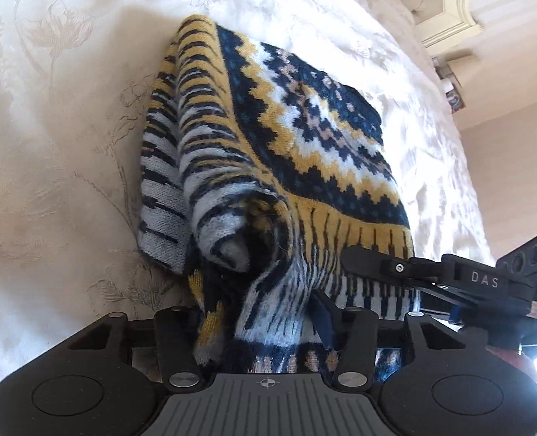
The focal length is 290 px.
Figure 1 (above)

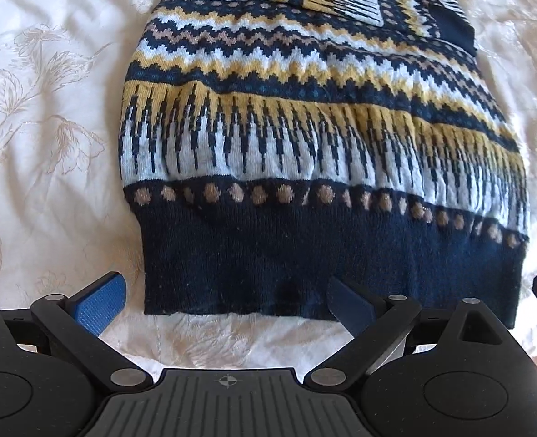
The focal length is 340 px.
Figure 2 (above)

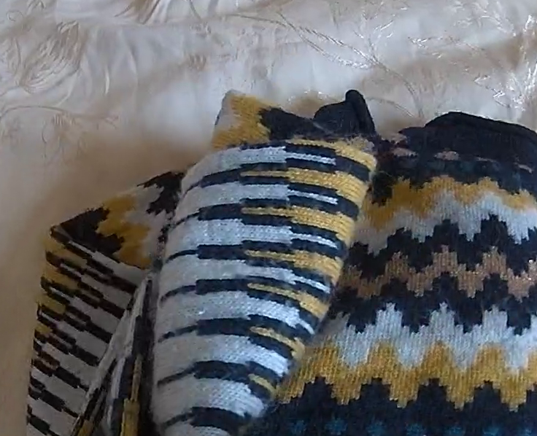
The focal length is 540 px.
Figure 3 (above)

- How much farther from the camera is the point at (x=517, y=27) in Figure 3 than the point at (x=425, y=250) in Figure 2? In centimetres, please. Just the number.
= 5.9
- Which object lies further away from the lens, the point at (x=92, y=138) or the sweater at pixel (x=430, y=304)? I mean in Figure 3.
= point at (x=92, y=138)
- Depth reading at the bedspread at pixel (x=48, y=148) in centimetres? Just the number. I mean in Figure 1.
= 8.9
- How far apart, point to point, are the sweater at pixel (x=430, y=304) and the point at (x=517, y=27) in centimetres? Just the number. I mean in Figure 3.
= 20.4
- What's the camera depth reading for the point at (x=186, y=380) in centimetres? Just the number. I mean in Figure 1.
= 5.9
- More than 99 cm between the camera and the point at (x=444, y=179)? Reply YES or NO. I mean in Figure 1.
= NO
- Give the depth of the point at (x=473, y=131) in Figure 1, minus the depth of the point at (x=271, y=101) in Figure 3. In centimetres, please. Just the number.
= 164.1
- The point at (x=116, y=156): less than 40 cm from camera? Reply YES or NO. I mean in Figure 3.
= YES
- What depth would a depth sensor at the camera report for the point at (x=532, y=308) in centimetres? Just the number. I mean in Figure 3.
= 16.6
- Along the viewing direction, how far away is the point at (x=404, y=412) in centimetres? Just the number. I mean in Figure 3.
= 15.1
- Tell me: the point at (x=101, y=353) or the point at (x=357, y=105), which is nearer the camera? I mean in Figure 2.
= point at (x=101, y=353)
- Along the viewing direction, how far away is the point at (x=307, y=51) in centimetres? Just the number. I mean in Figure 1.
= 24.1
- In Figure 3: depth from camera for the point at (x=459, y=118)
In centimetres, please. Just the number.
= 22.2
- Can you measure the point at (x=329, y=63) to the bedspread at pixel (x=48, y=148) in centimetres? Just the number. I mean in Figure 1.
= 28.0
